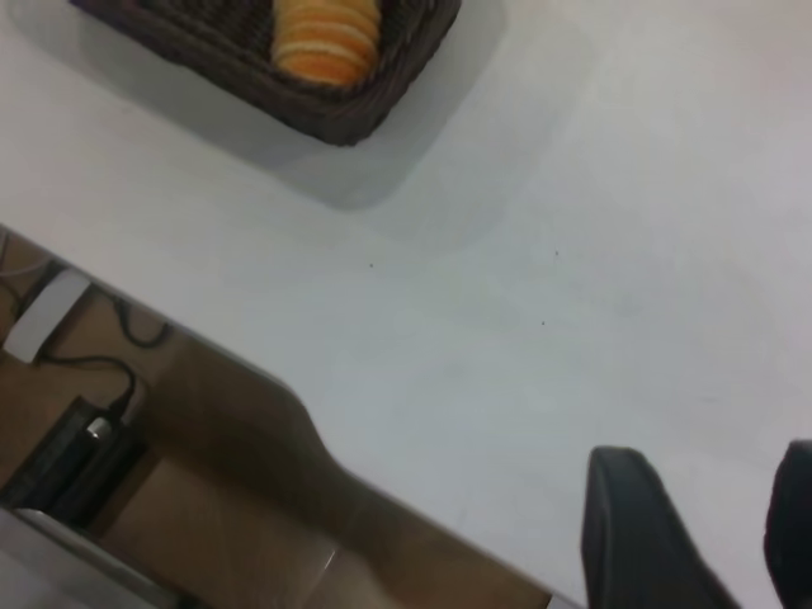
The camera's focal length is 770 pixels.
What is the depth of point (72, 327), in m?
1.320
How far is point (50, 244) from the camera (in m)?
0.455
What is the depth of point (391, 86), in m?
0.396
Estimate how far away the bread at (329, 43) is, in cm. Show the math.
Actual span ≈ 6.1 cm
Endpoints: (273, 43), (377, 43)
Span in pixels = 377 − 273 = 104 px
Distance from the camera = focal length × actual span / span in pixels = 770 × 6.1 / 104 = 45.2 cm
